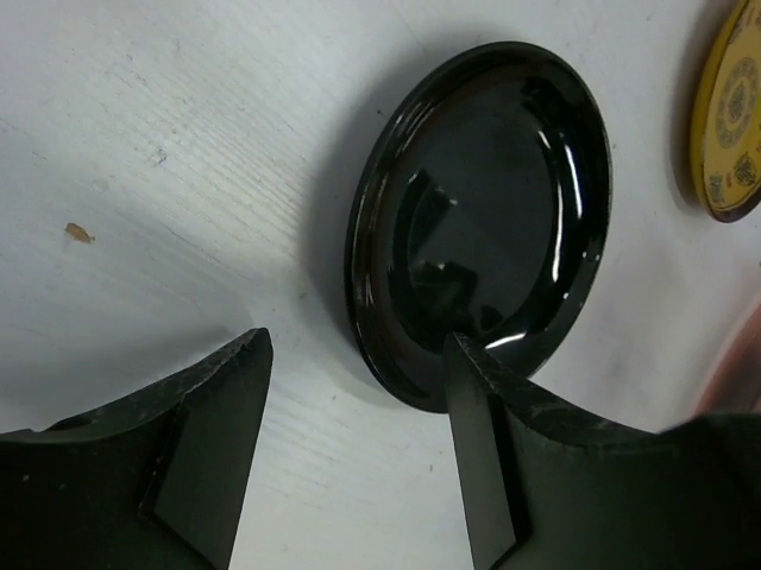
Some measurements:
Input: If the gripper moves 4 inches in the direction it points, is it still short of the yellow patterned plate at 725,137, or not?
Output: Yep.
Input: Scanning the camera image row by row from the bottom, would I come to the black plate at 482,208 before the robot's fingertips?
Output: Nope.
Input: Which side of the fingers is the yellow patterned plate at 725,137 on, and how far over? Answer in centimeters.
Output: Right 24.5 centimeters.
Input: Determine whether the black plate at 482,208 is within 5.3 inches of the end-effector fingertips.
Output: Yep.
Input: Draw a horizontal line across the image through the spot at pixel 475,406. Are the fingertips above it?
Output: Yep.
